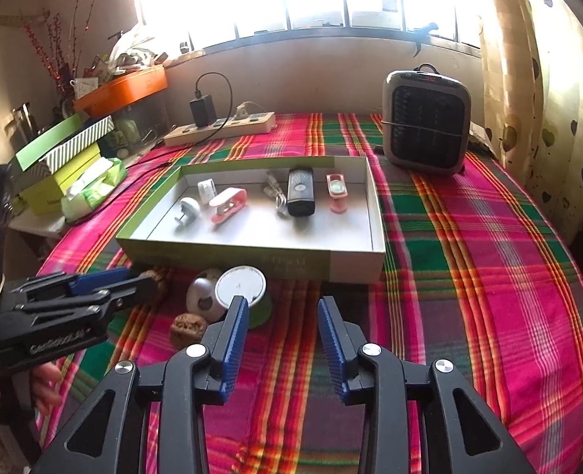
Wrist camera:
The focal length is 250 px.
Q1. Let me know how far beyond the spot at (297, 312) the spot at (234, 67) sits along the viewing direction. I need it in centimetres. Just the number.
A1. 34.8

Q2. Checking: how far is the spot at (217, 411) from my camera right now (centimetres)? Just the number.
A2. 12.0

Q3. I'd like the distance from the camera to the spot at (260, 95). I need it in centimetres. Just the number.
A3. 55.8

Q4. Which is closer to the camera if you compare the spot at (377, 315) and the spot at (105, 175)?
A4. spot at (377, 315)

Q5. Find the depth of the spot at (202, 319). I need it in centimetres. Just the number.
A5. 15.1

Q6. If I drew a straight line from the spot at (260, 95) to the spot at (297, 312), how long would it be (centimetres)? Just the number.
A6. 57.6

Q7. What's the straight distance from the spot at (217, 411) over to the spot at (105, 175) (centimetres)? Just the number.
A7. 43.5

